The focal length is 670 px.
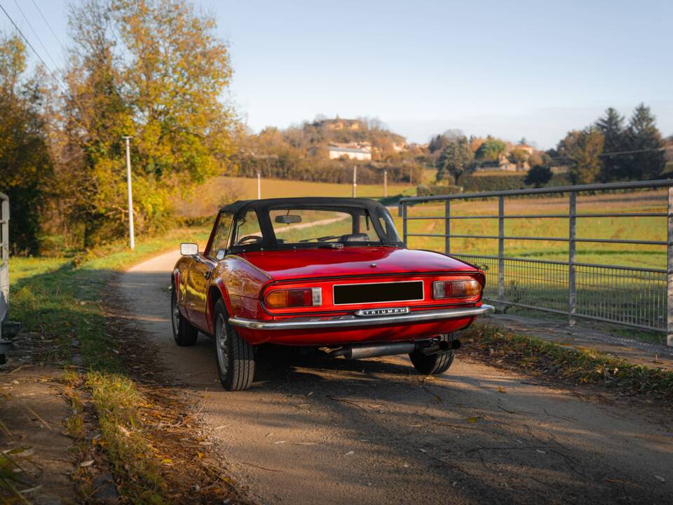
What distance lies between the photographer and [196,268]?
6770mm

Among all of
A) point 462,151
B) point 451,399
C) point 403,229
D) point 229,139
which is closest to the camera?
point 451,399

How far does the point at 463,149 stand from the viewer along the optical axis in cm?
5212

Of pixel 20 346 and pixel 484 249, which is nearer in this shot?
pixel 20 346

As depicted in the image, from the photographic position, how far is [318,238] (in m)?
6.01

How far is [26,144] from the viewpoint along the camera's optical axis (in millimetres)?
39156

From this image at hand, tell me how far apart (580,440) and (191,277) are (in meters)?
4.18

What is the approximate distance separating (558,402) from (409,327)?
1.28m

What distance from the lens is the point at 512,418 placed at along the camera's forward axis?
15.4 ft

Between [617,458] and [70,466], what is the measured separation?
3023mm

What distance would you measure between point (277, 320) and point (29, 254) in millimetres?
38311

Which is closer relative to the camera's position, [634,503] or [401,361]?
[634,503]

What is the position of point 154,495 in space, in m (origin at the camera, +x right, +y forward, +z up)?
(-0.87, 3.21, -1.16)

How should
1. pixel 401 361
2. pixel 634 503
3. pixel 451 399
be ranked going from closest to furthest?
pixel 634 503
pixel 451 399
pixel 401 361

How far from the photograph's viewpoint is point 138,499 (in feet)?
10.3

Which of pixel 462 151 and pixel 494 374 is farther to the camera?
pixel 462 151

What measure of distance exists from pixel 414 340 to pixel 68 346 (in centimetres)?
390

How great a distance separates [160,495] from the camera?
3.25 meters

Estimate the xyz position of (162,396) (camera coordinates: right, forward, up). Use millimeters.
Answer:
(-1375, 5340, -1142)

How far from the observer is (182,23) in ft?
120

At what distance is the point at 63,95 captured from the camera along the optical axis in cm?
3581

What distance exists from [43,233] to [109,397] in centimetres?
3812

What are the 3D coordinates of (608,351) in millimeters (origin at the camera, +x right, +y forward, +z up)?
(2658, 6574, -961)
